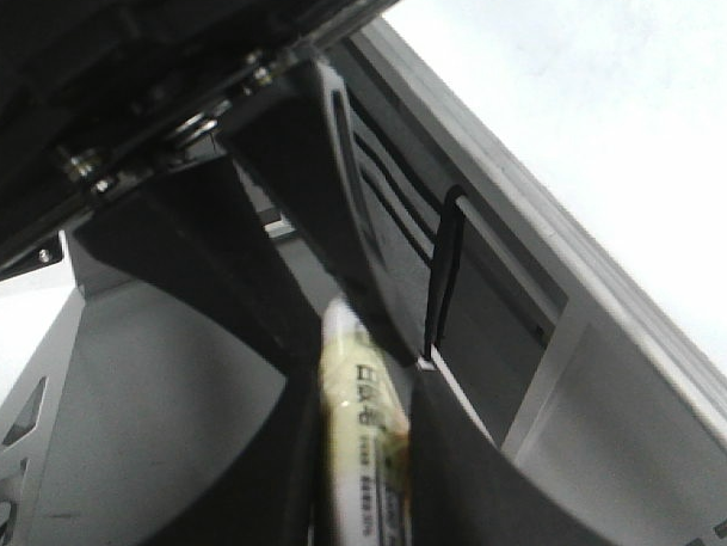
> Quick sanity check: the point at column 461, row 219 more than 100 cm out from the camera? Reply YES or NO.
NO
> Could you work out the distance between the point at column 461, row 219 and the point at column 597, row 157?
20.6 cm
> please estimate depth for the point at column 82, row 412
120.6 cm
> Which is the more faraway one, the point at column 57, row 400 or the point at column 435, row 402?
the point at column 57, row 400
